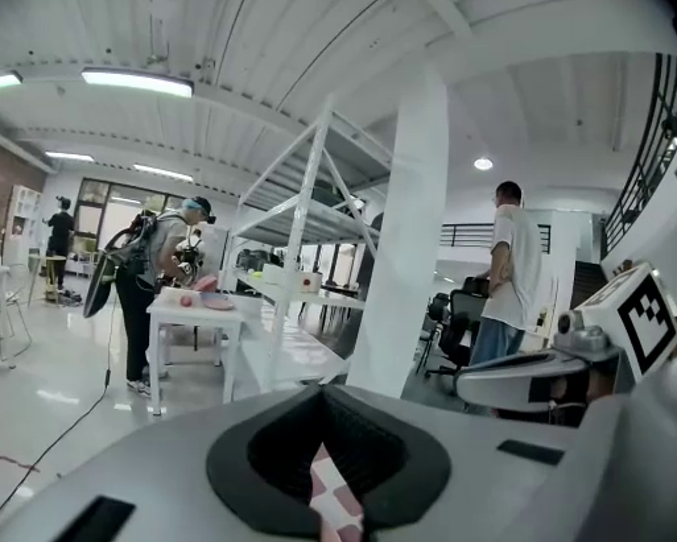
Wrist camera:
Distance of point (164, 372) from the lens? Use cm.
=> 121.6 cm.
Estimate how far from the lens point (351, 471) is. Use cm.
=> Somewhere near 6.7 cm.
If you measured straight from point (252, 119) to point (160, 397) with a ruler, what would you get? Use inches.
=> The distance is about 111.7 in.
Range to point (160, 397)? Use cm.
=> That's 95.7 cm.
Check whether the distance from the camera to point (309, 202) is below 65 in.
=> Yes.
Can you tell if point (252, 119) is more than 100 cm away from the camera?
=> Yes.
